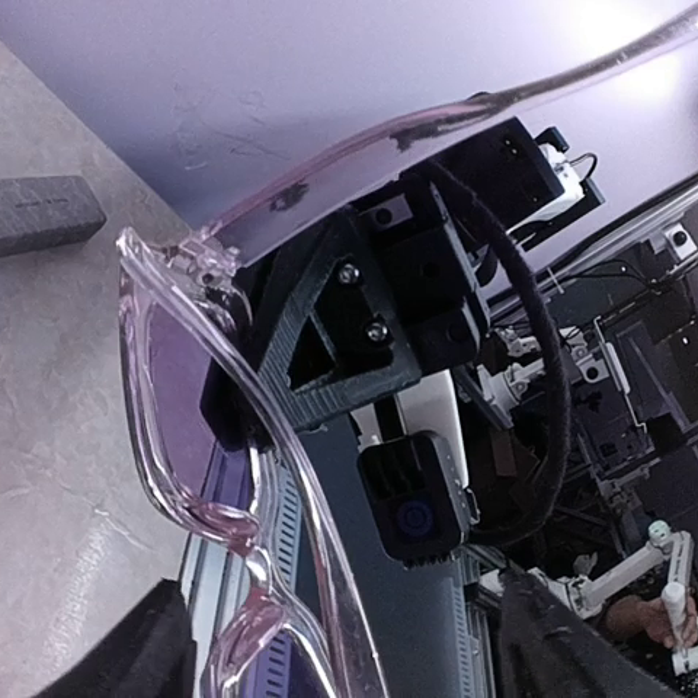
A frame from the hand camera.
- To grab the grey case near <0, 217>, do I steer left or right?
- left
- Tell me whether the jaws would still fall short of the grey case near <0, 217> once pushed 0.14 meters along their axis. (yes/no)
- yes
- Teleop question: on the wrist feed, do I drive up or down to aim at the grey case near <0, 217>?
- up
